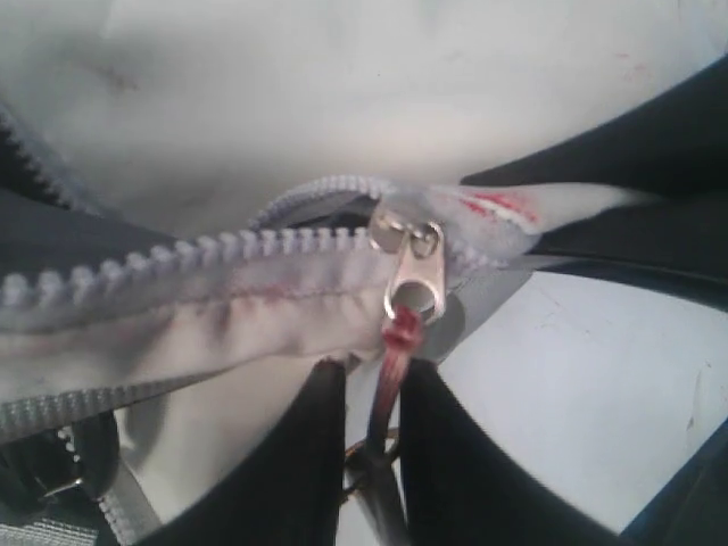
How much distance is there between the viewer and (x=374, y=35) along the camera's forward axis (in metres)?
0.331

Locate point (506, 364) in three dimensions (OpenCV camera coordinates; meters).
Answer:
(0.096, 0.077, 0.373)

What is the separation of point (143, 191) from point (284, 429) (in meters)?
0.224

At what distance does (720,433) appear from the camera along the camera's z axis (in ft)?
1.514

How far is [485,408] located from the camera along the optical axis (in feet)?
1.176

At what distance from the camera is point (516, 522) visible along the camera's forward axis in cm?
6.4

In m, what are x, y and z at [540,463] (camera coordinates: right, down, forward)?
(0.118, 0.142, 0.372)

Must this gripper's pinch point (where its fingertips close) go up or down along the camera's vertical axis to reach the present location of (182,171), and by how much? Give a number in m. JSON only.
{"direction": "up", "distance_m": 0.072}

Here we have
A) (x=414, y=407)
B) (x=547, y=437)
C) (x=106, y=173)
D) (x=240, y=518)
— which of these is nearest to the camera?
(x=240, y=518)

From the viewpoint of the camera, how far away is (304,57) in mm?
319

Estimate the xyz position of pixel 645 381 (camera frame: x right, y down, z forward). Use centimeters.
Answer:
(21.7, 10.2, 43.3)

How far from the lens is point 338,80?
0.324 m

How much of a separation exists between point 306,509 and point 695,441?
483 mm

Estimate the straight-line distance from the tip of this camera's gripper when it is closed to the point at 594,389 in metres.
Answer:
0.338

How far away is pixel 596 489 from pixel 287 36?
0.357 m

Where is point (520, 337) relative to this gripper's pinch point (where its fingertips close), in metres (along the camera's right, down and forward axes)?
(0.106, 0.029, 0.263)

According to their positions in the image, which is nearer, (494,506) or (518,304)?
(494,506)

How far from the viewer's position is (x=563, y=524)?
0.063m

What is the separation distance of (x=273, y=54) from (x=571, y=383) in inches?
11.62

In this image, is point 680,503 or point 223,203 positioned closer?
point 223,203

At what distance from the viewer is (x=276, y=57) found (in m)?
0.315

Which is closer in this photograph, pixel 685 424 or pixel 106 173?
pixel 106 173

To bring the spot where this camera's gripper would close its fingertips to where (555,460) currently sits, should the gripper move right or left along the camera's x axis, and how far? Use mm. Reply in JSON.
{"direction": "right", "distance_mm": 128}

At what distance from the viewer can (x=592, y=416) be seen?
1.311 feet

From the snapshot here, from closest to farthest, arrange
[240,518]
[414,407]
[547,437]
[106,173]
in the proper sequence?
[240,518] < [414,407] < [106,173] < [547,437]

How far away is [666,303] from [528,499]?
45.3cm

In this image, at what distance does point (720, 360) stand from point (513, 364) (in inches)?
9.22
